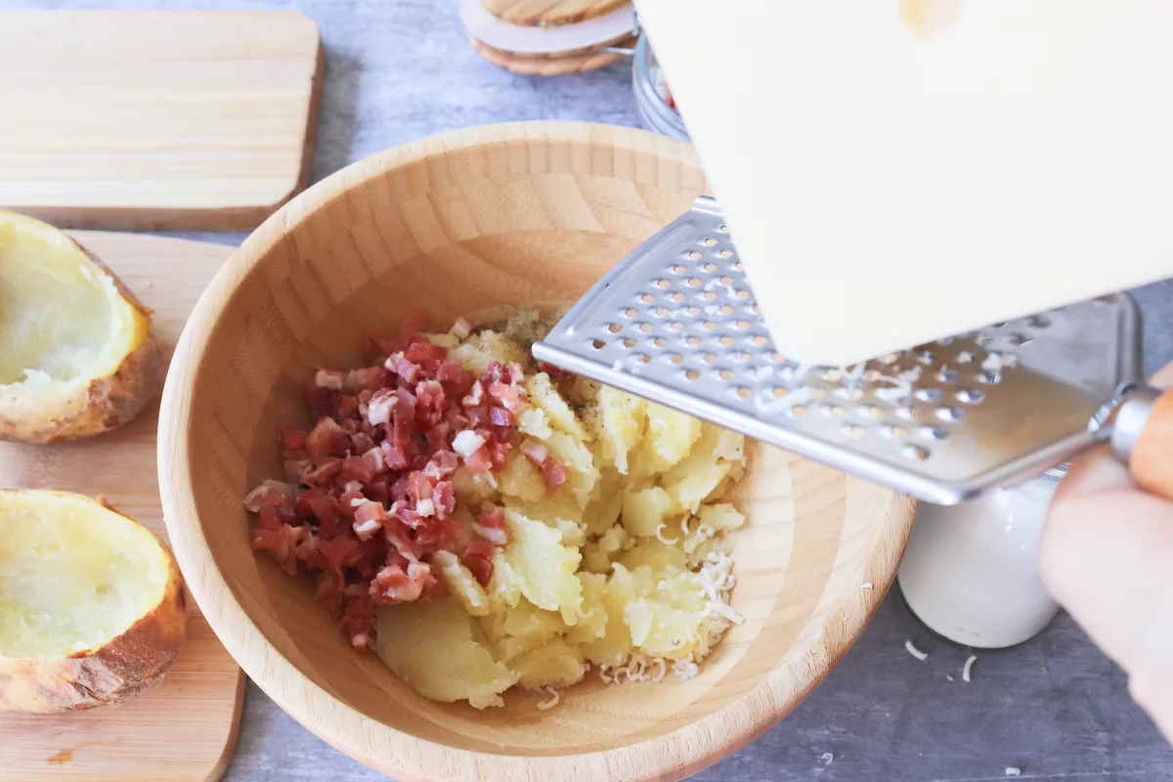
From the glass jar at (981, 565), how far is the spot at (50, 274)? In centimeters, please. No need to be exact.
About 38 cm, straight-line.
The glass jar at (981, 565) or the spot at (50, 274): which one is farther away from the camera?
The farther one is the spot at (50, 274).
Identify whichever of the spot at (934, 206) and the spot at (885, 654) lies farther from the camera.
That would be the spot at (885, 654).
What's the depth to the spot at (456, 625)? In centimeters, please. No need to be exact.
42 cm, roughly.
